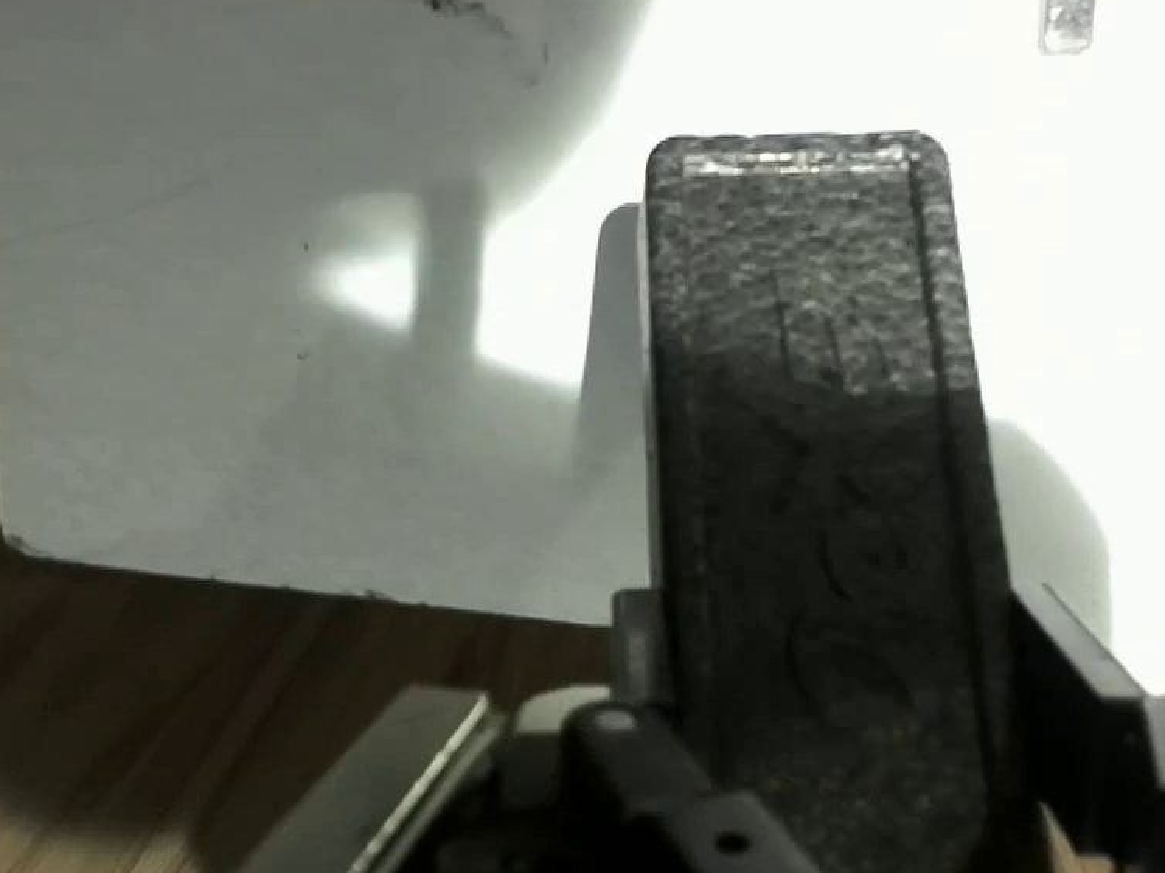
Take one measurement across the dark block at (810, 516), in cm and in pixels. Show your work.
Actual size ≈ 4.8 cm
Edge pixels: (653, 524), (996, 508)
Apparent size = √((996 − 653)² + (524 − 508)²) = 343 px
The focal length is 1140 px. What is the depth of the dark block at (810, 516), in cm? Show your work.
Depth = focal length × actual size ÷ apparent size = 1140 × 4.8 ÷ 343 = 16.0 cm
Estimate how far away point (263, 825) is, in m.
0.443
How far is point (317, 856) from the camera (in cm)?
9.9
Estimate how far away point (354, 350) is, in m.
0.246
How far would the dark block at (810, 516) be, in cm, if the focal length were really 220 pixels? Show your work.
Depth = focal length × actual size ÷ apparent size = 220 × 4.8 ÷ 343 = 3.1 cm
